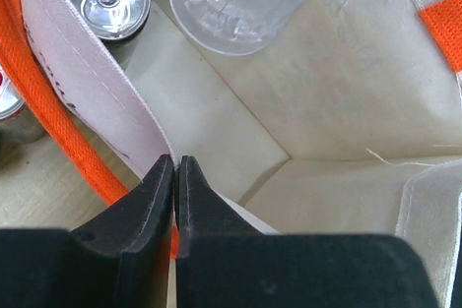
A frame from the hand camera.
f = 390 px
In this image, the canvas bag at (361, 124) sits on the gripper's right.
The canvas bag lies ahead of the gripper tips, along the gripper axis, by 97 millimetres.
